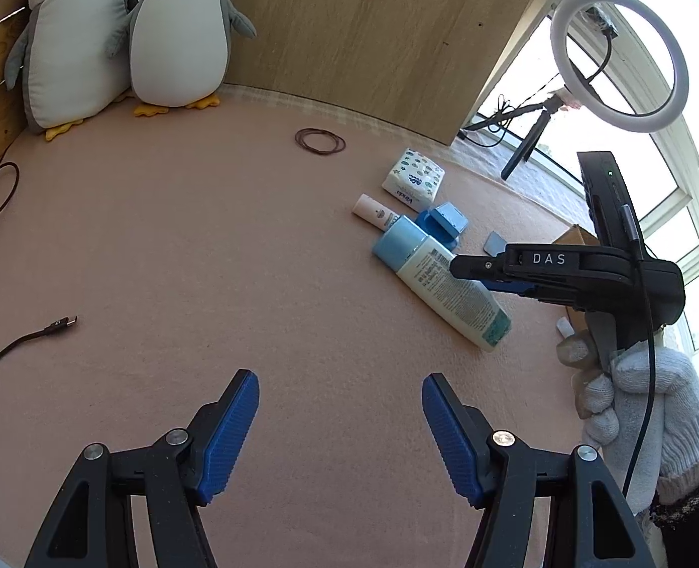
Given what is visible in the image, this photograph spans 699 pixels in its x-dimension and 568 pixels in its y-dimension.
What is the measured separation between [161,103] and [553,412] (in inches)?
21.82

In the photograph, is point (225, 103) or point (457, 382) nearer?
point (457, 382)

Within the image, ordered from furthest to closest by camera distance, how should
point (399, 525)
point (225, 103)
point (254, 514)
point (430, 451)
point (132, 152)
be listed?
point (225, 103)
point (132, 152)
point (430, 451)
point (399, 525)
point (254, 514)

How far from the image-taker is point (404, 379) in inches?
8.79

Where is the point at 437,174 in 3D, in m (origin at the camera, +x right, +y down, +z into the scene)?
(0.101, -0.126, 0.329)

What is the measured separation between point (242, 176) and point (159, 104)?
0.519 feet

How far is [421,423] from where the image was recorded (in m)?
0.210

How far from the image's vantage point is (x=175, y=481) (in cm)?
5.2

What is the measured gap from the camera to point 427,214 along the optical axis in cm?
30.5

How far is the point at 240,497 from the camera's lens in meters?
0.146

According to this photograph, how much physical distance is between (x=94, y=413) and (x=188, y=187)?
20.0cm

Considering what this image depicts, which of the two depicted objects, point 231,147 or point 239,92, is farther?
point 239,92

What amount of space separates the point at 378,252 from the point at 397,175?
9.7 cm

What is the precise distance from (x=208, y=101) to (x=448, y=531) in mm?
493

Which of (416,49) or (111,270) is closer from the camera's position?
(111,270)

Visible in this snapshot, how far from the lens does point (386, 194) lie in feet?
1.052

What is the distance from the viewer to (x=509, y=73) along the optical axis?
43.8 centimetres

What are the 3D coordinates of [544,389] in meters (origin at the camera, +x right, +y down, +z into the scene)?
(0.210, 0.111, 0.270)

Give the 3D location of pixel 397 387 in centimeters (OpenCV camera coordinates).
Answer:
(3.6, 7.7, 21.8)

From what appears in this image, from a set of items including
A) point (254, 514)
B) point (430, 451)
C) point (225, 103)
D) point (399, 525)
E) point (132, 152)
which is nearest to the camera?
point (254, 514)

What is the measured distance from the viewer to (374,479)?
17.9 cm

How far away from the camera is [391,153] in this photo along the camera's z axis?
1.212ft

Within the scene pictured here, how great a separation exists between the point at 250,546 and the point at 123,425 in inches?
4.29
